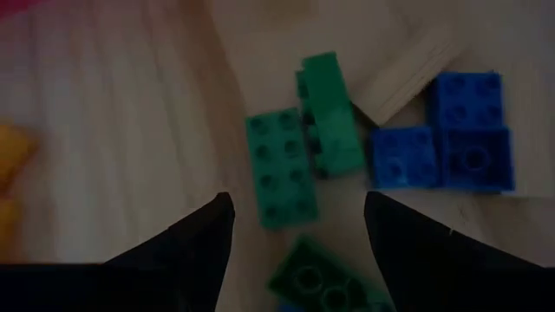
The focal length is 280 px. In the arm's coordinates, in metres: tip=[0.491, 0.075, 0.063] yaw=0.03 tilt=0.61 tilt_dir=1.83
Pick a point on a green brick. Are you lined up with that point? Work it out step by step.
Green brick: pixel (279, 167)
Going straight down, the gripper lands at: (310, 212)
Offset right in the image ≈ -0.015 m
Offset up in the image ≈ 0.023 m
Image right, in the arm's axes = (cos(yaw), sin(yaw)) = (cos(0.03), sin(0.03)) = (1.000, 0.030)
Image up, in the arm's axes = (-sin(yaw), cos(yaw)) = (-0.030, 1.000)
Move = offset right · image right + offset up · image up = -0.015 · (1.000, 0.030) + 0.023 · (-0.030, 1.000) = (-0.016, 0.023) m
Target = tip + move = (0.491, 0.075) + (-0.016, 0.023) = (0.475, 0.098) m
Distance to move = √((-0.016)² + 0.023²) = 0.028 m
Lined up (within 0.02 m)? 0.028 ≥ 0.02, so no
